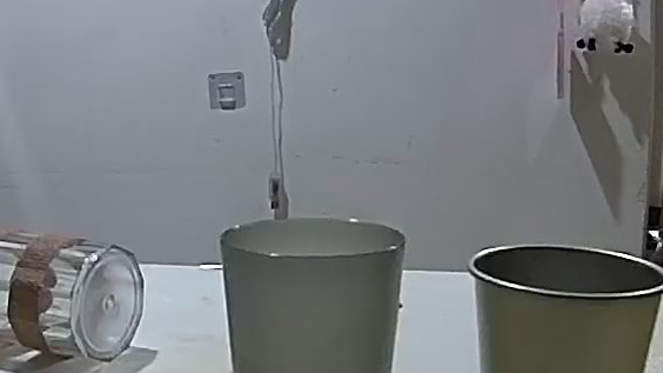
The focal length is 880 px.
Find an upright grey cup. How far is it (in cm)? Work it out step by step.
Pixel: (313, 365)
Edges: (232, 367), (392, 367)
Apparent span = 392 - 232 = 160 px
Actual span ≈ 6.6 cm
Distance = focal length * actual span / apparent span = 880 * 6.6 / 160 = 36.3 cm
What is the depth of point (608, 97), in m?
1.23
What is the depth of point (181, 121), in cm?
137.2
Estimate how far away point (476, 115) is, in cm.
127.7
